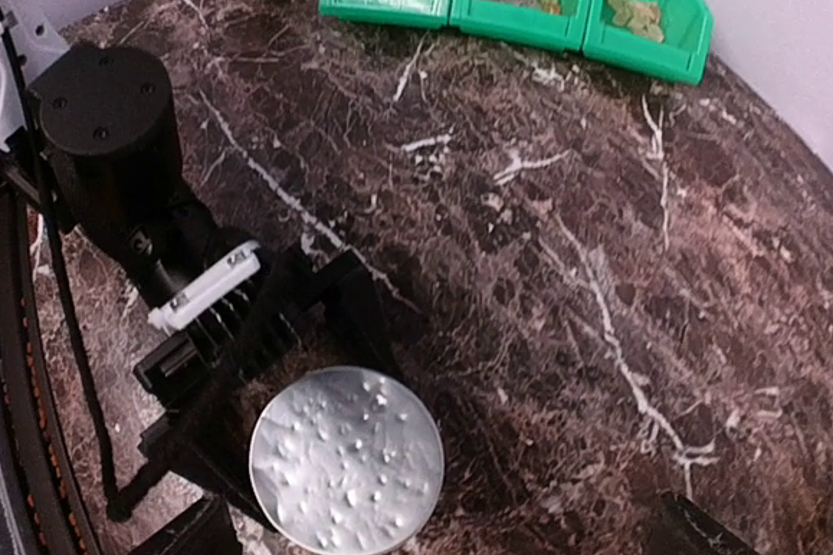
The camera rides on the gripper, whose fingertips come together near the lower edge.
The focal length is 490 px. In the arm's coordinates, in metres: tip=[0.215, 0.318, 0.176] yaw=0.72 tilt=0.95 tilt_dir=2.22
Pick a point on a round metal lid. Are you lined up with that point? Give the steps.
Round metal lid: pixel (346, 453)
Where the gripper would land if it went straight down: (417, 528)
Offset right in the picture ≈ -0.030 m
Offset up in the picture ≈ 0.030 m
Picture right, in the arm's axes = (cos(yaw), sin(yaw)) = (cos(0.72), sin(0.72)) = (0.752, 0.659)
Picture up, in the arm's axes = (-sin(yaw), cos(yaw)) = (-0.659, 0.752)
Move = offset right × picture right + offset up × picture up = -0.030 × (0.752, 0.659) + 0.030 × (-0.659, 0.752) = (-0.042, 0.003) m
Goal = tip + move = (0.215, 0.318) + (-0.042, 0.003) = (0.173, 0.321) m
Distance to move = √((-0.042)² + 0.003²) = 0.042 m
Lined up (within 0.02 m)? 0.042 ≥ 0.02, so no
